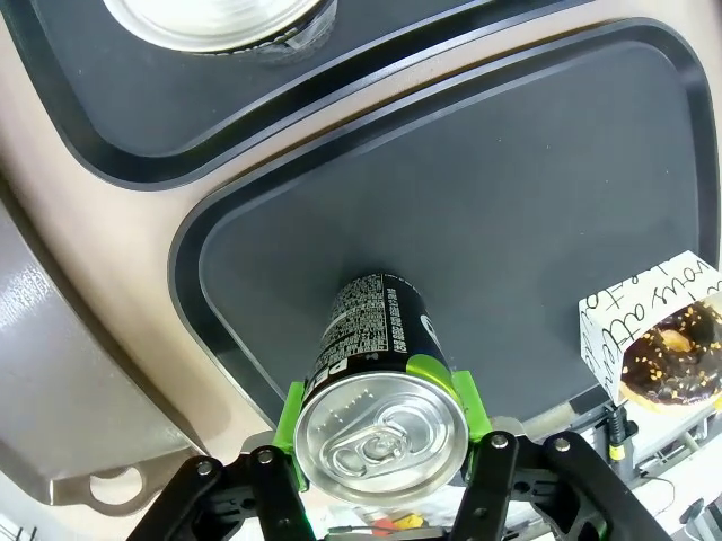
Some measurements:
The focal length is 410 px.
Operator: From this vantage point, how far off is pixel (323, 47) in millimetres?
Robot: 163
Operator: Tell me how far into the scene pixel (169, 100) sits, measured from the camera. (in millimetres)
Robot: 168
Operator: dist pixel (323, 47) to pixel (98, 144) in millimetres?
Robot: 122
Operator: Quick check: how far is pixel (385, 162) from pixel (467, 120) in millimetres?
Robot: 45
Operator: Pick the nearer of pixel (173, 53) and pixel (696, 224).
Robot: pixel (173, 53)
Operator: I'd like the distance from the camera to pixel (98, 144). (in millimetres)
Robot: 171
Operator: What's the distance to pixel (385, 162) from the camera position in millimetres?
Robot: 190
